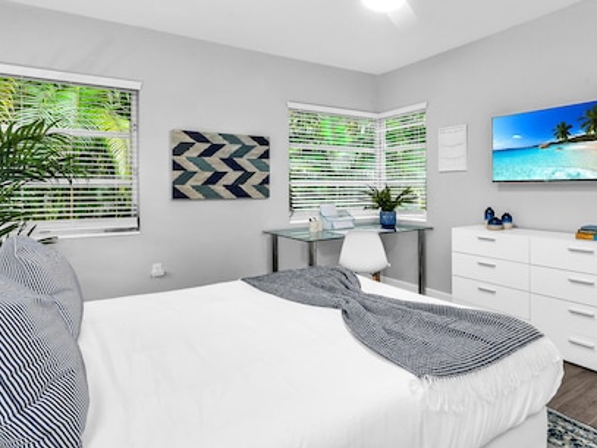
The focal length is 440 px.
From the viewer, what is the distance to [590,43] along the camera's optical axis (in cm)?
293

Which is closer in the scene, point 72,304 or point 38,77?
point 72,304

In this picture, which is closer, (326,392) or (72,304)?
(326,392)

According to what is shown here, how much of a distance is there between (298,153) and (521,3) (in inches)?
100

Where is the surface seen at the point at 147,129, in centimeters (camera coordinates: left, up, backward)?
(125, 81, -391)

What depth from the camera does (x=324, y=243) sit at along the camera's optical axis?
190 inches

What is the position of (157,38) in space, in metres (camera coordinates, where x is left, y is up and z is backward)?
(1.19, 1.59, -3.87)

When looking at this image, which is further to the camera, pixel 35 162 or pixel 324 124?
pixel 324 124

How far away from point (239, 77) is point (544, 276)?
3.18m

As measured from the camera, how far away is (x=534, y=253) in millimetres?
3065

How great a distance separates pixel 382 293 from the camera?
2.38m

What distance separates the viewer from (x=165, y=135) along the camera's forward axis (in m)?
3.97

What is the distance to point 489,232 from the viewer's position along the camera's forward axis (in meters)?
3.42

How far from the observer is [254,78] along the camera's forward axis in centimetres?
434

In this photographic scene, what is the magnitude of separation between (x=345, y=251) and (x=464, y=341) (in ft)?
8.00

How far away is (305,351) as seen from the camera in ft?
5.42

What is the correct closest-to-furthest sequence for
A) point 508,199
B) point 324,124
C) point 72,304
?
point 72,304
point 508,199
point 324,124

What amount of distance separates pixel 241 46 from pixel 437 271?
294cm

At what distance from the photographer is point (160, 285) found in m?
4.03

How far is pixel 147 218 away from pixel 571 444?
3364 millimetres

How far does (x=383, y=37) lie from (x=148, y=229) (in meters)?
2.65

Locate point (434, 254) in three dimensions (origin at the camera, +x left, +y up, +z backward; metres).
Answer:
(-1.43, -0.32, -4.51)

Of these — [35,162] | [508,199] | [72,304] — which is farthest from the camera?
[508,199]
